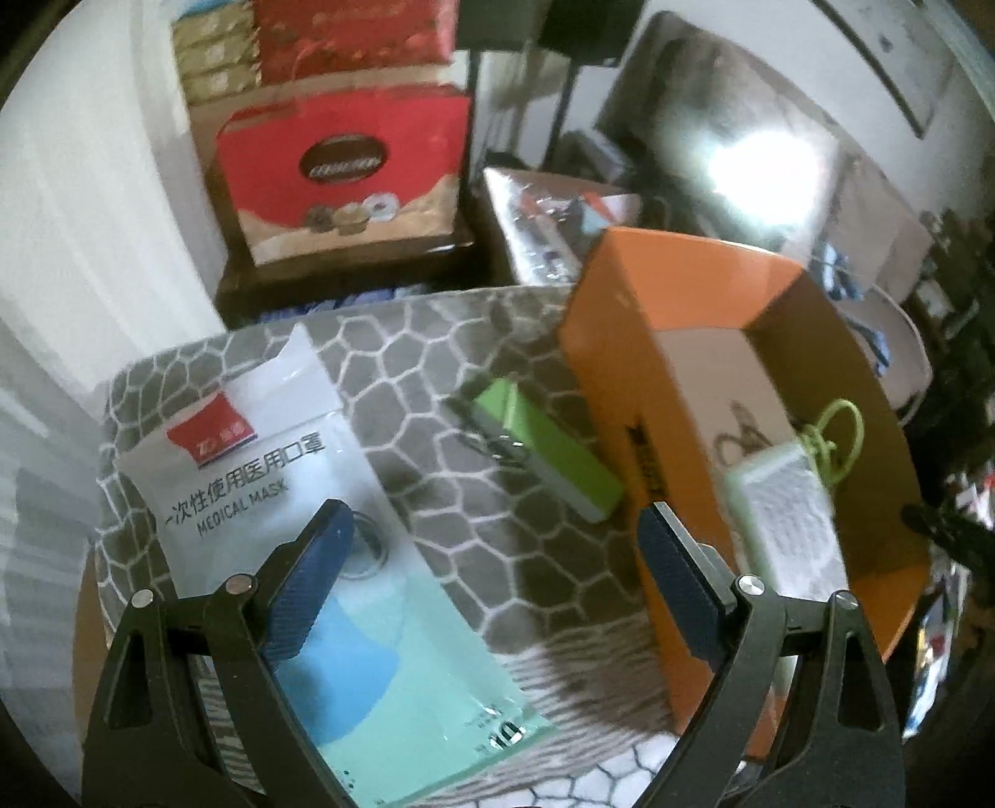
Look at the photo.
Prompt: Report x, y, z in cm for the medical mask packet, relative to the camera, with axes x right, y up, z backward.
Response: -9.7, -4.9, -17.1

